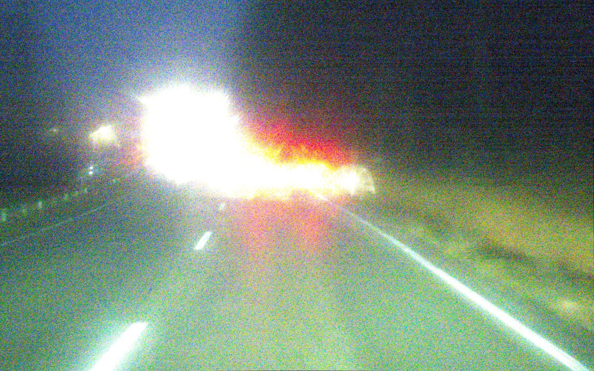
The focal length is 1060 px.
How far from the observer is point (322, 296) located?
11.8 m

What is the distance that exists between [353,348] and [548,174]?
2076 centimetres

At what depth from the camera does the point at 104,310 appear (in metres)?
10.7

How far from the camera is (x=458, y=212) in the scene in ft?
80.7

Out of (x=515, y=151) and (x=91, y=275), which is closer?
(x=91, y=275)

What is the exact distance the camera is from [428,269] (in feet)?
50.2

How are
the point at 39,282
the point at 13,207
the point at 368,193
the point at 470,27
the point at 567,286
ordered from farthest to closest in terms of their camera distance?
the point at 470,27, the point at 368,193, the point at 13,207, the point at 39,282, the point at 567,286

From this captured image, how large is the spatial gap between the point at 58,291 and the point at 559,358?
6256 millimetres

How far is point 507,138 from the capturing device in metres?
36.4

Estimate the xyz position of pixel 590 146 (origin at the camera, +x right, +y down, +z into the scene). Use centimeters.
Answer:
(838, -99, 3007)

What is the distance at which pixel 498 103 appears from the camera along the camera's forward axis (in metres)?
40.7

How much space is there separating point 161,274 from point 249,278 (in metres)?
1.20

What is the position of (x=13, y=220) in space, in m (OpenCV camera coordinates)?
(-6.06, 0.82, 22.80)

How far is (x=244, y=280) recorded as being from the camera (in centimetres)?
1345

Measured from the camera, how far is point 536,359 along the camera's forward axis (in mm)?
8229

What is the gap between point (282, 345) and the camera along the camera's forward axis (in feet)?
28.8

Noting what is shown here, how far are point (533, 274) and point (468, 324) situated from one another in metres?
3.09

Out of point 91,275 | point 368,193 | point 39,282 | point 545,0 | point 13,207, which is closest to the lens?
point 39,282

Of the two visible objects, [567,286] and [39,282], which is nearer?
[567,286]

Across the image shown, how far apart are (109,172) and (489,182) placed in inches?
500

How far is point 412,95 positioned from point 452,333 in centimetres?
4097

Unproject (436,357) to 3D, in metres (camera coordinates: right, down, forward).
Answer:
(1.13, 1.40, 8.46)

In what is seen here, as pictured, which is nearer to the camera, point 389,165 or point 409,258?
point 409,258
